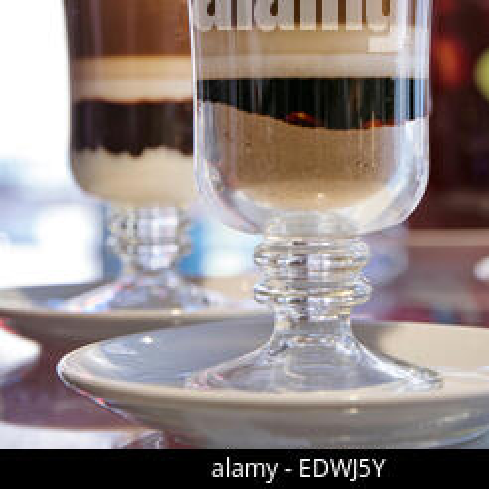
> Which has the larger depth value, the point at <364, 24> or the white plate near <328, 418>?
point at <364, 24>
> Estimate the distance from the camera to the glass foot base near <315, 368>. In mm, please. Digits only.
614
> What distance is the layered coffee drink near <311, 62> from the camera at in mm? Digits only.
637
